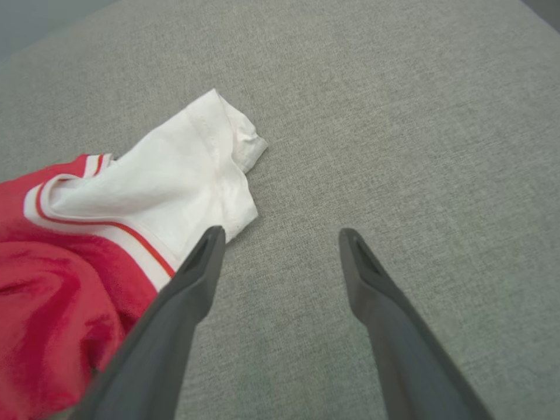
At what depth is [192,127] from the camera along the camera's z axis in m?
0.143

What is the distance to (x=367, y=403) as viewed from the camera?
0.392 feet

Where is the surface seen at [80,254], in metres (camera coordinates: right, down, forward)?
(-0.102, 0.023, 0.142)

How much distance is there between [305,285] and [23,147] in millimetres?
227

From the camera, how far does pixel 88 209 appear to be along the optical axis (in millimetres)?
131

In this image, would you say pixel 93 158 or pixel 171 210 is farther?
pixel 93 158

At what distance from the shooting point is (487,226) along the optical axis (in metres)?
0.138

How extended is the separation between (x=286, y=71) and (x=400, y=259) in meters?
0.139

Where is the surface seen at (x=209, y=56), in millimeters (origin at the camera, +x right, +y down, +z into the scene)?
(-52, -113, 207)

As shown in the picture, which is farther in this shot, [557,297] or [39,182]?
[39,182]

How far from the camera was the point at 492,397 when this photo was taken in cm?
11.3

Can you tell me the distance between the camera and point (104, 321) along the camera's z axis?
12.0 cm

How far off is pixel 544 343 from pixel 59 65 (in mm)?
374

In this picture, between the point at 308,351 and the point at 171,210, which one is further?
the point at 171,210

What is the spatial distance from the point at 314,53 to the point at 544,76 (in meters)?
0.137

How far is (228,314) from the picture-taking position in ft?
0.457

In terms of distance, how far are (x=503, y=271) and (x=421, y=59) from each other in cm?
13.5

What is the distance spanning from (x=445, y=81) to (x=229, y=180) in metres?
0.143

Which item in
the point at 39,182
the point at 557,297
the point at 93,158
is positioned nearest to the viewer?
the point at 557,297

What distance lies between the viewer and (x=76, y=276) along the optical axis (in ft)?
0.441

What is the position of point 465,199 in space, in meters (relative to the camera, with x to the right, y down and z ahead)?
(0.093, -0.005, 0.144)

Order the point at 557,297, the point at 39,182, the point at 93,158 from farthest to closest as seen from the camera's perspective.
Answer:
the point at 93,158, the point at 39,182, the point at 557,297

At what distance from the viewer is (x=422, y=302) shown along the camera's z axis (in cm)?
13.1
